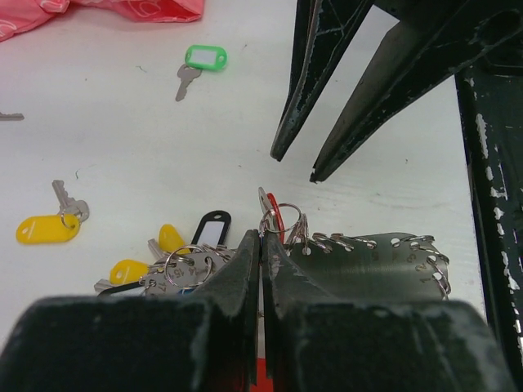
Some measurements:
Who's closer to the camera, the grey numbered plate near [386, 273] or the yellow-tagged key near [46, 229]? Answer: grey numbered plate
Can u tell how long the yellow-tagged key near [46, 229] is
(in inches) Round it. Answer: 2
